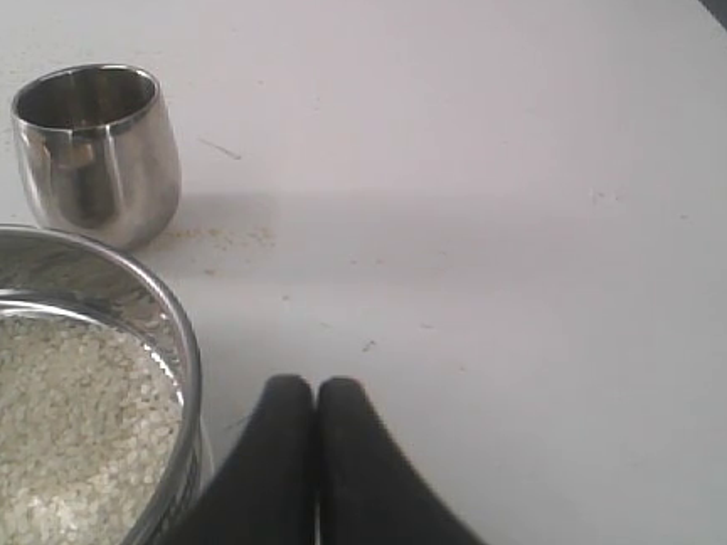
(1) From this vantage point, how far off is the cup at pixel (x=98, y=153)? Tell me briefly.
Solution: The range from the camera to the cup at pixel (x=98, y=153) is 13.8 inches.
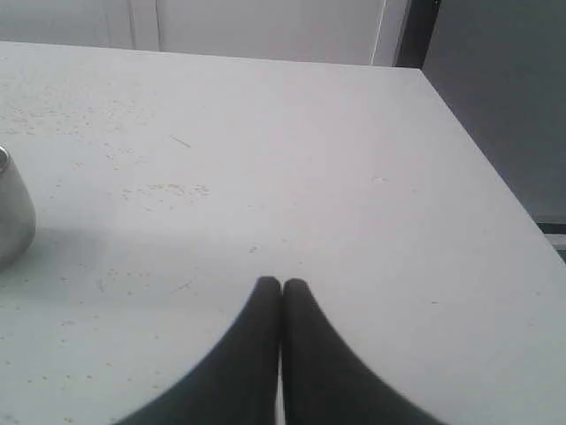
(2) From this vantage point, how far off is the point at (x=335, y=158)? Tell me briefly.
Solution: The range from the camera to the point at (x=335, y=158) is 18.2 inches.
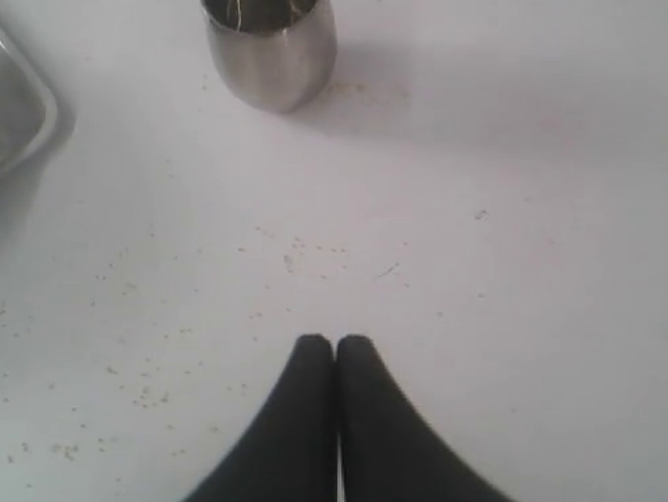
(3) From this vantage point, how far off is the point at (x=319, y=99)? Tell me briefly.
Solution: The range from the camera to the point at (x=319, y=99) is 15.8 inches.
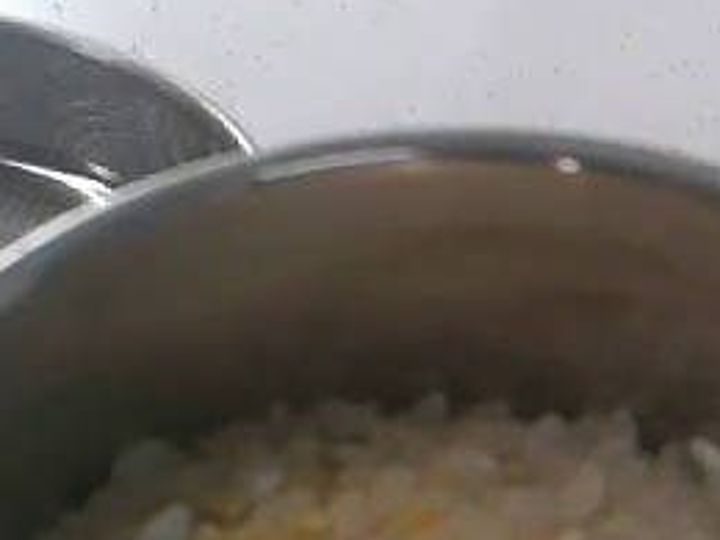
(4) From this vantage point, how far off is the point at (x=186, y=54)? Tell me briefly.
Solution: The range from the camera to the point at (x=186, y=54) is 19.6 inches.
